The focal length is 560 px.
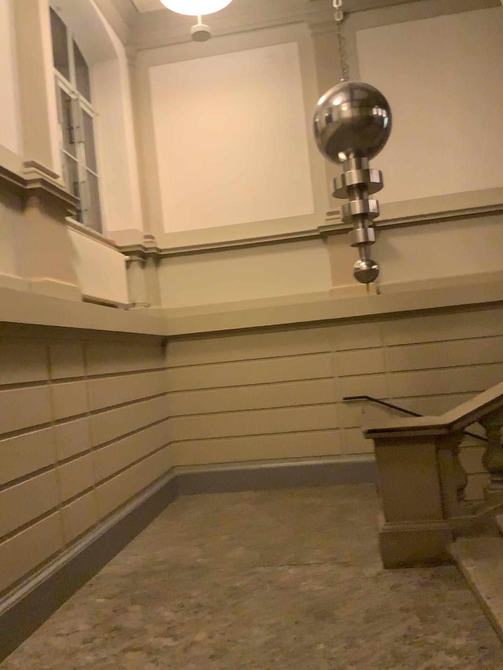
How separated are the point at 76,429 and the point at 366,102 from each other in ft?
10.9

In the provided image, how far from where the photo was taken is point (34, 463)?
12.4 feet

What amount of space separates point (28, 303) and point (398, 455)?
9.18 feet

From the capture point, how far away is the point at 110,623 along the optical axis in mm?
3412

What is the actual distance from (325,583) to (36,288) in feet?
9.77

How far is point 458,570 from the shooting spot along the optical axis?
11.5ft

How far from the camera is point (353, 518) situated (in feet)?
16.0

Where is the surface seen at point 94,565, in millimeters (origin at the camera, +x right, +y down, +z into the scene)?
(-1219, 1859, 4355)

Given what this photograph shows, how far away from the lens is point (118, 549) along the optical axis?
4668 mm

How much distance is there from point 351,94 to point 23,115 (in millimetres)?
2490

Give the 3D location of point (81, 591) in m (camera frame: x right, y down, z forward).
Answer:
(-1.19, 1.86, 3.93)

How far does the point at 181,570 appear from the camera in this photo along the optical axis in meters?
4.12

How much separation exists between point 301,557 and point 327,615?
0.89m

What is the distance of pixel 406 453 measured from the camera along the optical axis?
3947 millimetres

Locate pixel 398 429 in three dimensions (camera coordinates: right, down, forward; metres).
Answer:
(1.06, 0.73, 4.00)

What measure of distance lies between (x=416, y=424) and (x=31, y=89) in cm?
392

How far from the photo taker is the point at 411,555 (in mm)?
3859

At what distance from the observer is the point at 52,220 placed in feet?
14.9
